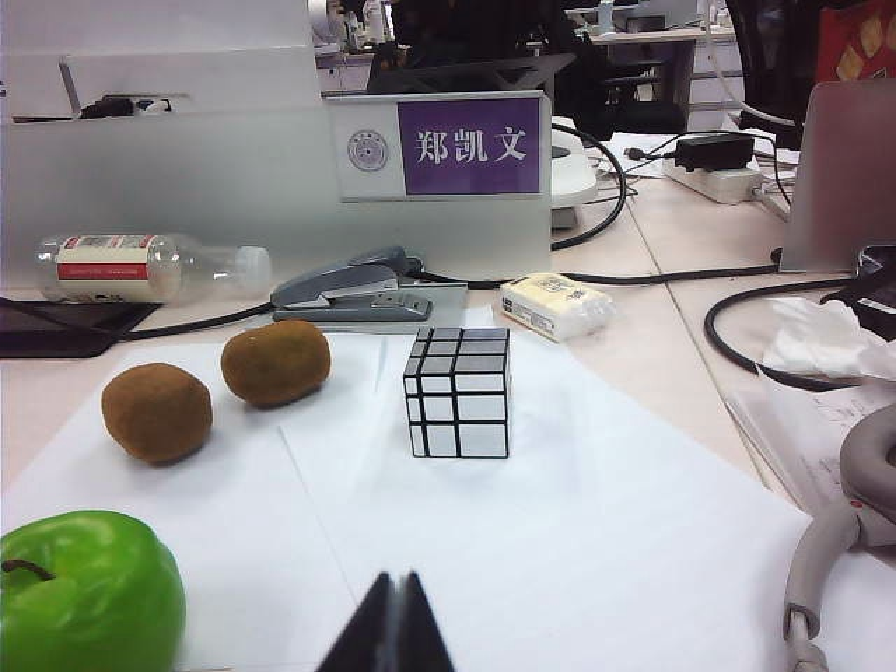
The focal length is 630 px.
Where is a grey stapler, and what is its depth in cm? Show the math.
Pixel: (356, 290)
Edges: (350, 259), (350, 321)
Size in the image = 321 - 259 = 62 px
Real size: about 5.2 cm
Distance from the camera = focal length * real size / size in the image = 630 * 5.2 / 62 = 52.8 cm
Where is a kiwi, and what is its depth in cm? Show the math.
Pixel: (275, 363)
Edges: (226, 380), (328, 347)
Size in the image = sqrt((328 - 226)^2 + (380 - 347)^2) = 107 px
Real size: about 6.9 cm
Distance from the camera = focal length * real size / size in the image = 630 * 6.9 / 107 = 40.6 cm
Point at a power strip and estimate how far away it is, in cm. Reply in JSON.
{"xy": [730, 188], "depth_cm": 77.4}
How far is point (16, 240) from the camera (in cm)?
64.9
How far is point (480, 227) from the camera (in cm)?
58.6
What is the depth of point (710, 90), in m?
3.631
